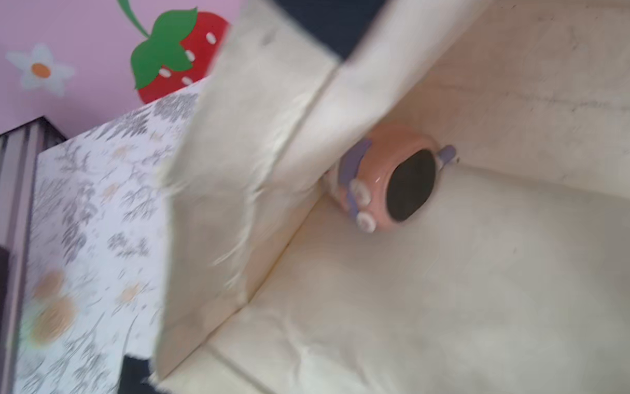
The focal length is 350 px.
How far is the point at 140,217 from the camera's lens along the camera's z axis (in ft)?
1.206

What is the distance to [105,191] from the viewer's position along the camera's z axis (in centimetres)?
40.6

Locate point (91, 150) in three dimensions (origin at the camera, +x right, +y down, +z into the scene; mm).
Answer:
(-268, -50, 459)

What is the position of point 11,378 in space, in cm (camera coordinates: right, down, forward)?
(-23.9, 13.6, 29.1)

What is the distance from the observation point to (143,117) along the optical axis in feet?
1.566

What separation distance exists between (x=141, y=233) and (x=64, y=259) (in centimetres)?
7.7

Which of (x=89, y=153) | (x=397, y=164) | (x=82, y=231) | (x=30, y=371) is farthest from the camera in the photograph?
(x=89, y=153)

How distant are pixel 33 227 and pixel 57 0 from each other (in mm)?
249

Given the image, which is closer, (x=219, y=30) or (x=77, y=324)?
(x=77, y=324)

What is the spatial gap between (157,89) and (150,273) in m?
0.326

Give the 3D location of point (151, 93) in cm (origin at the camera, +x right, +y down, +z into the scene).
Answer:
(-23.6, -13.9, 55.7)

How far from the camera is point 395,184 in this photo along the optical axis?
0.716 ft

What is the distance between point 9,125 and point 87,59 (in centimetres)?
13.8

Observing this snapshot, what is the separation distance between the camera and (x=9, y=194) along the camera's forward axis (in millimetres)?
441

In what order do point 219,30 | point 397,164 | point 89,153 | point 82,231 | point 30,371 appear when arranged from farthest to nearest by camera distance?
point 219,30 → point 89,153 → point 82,231 → point 30,371 → point 397,164

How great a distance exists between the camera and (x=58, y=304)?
32.5cm

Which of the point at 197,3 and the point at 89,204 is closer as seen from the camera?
the point at 89,204

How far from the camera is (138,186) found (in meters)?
0.398

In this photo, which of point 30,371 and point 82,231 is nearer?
point 30,371

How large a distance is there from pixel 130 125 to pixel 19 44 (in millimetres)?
147

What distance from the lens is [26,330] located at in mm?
316

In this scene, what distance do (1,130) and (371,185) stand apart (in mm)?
550

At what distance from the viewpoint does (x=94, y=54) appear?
0.504 m
